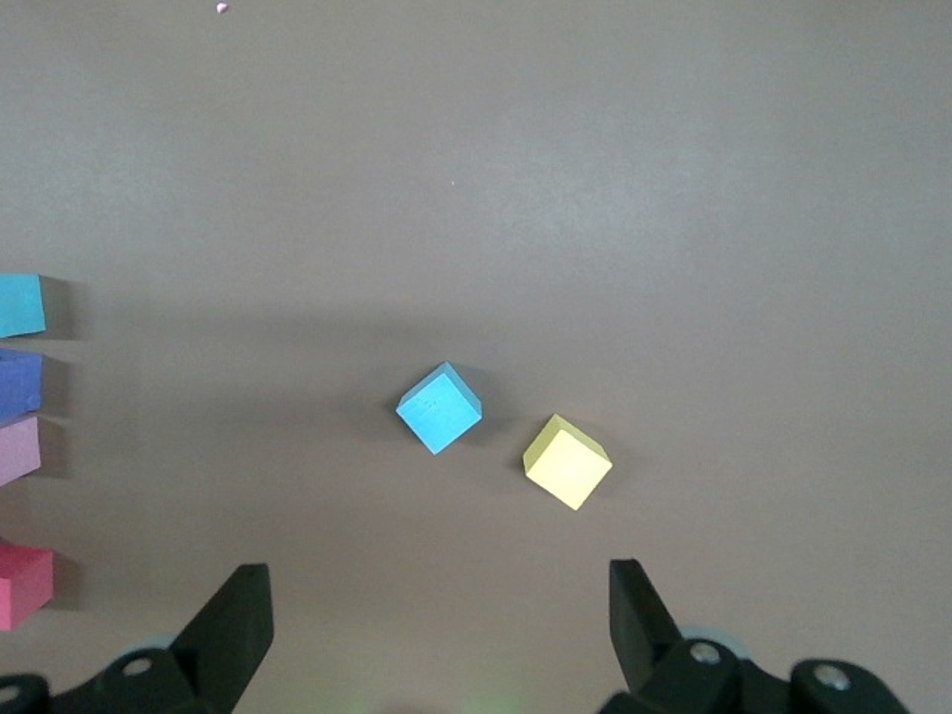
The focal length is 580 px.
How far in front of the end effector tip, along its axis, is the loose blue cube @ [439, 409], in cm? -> 39.0cm
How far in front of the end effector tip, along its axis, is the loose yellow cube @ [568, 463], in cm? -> 39.0cm
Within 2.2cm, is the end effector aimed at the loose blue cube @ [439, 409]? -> no
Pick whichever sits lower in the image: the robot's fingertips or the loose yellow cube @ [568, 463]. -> the robot's fingertips
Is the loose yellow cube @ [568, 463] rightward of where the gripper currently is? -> yes
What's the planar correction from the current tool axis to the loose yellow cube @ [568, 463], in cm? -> 10.2cm right and 8.8cm down
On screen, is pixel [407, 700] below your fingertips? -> yes
